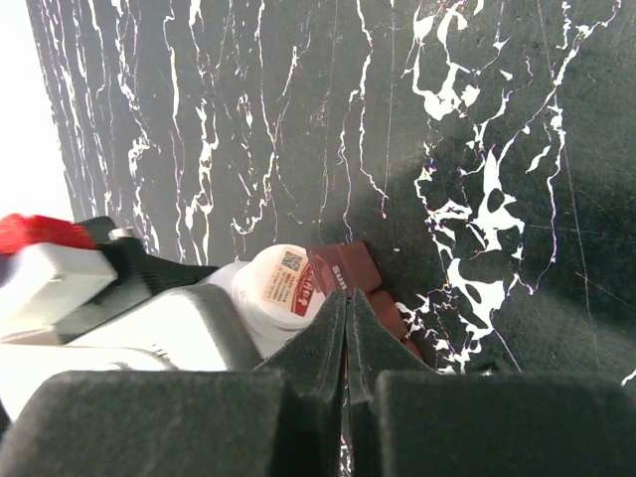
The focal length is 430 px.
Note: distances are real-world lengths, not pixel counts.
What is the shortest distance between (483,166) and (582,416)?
0.148 metres

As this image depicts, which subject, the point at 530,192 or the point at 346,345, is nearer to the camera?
the point at 346,345

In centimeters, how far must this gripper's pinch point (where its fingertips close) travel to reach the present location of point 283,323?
4.6

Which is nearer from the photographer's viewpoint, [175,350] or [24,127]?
[175,350]

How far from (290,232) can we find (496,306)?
0.134 meters

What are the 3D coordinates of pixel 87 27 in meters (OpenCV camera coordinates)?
(-0.213, -0.196, 0.417)

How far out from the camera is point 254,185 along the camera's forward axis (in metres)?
0.285

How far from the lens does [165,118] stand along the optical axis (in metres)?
0.351

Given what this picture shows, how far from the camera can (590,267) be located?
14.4 cm

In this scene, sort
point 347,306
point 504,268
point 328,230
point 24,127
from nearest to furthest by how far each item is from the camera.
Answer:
1. point 347,306
2. point 504,268
3. point 328,230
4. point 24,127

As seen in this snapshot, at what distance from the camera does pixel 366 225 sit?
0.722 feet

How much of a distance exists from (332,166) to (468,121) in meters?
0.081

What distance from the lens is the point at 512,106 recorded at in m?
0.150

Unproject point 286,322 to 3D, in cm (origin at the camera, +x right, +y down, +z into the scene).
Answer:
(-1.3, 3.6, 18.5)

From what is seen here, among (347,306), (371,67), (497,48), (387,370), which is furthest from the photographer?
(371,67)

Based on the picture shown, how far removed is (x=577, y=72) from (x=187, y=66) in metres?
0.255

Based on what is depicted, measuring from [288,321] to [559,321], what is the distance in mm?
109

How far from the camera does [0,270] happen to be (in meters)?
0.073

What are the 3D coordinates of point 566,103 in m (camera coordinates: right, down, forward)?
(0.083, -0.045, 0.137)

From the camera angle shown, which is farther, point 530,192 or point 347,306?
point 530,192

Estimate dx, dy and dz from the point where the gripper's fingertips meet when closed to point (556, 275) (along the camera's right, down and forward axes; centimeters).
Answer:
(7.9, -0.7, 0.6)

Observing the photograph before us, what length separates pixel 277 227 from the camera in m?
0.278

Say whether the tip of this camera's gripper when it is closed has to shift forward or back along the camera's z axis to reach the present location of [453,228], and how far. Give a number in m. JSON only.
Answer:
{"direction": "forward", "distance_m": 0.034}

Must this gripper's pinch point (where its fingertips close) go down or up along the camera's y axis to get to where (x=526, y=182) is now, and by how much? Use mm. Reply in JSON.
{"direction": "up", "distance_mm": 41}

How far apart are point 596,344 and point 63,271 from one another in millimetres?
166

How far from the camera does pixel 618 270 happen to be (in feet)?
0.452

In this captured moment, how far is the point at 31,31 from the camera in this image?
54.7 centimetres
